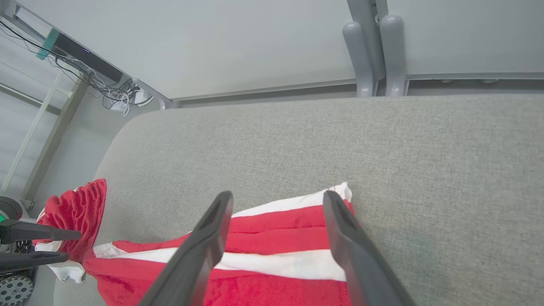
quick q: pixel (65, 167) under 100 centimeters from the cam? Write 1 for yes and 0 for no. 0
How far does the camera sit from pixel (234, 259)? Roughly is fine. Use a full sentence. Relative to the camera, pixel (234, 259) sits at a depth of 19 centimeters.
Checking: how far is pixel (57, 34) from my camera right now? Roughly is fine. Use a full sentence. The depth at pixel (57, 34) is 148 centimeters.
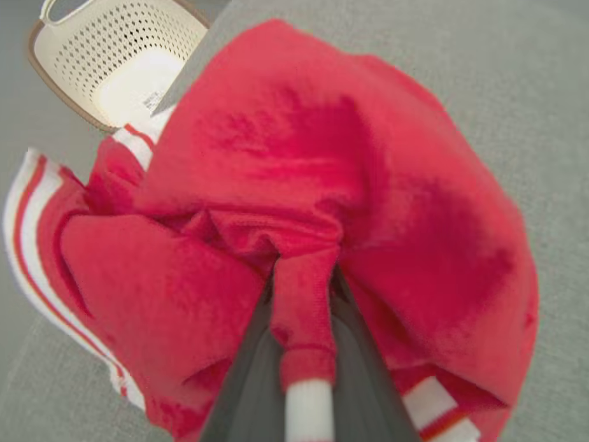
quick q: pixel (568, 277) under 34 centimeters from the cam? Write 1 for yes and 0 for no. 1
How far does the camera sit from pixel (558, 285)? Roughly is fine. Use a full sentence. Relative to the camera, pixel (558, 285) sits at a depth of 15 centimeters.
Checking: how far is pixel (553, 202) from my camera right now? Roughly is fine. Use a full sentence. The depth at pixel (553, 202) is 16 centimeters.
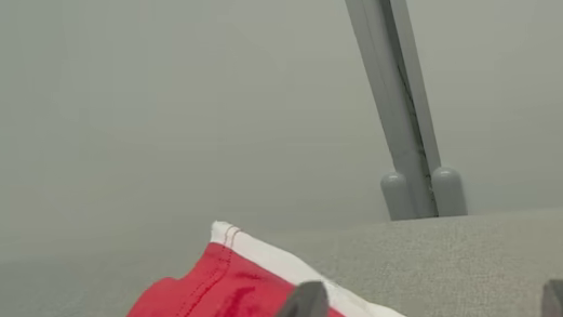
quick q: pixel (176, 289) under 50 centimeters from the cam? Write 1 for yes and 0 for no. 1
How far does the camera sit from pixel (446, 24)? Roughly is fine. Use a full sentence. Relative to the camera, pixel (446, 24) sits at a depth of 60 centimeters.
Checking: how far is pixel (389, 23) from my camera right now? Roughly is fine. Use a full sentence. The depth at pixel (389, 23) is 64 centimeters.
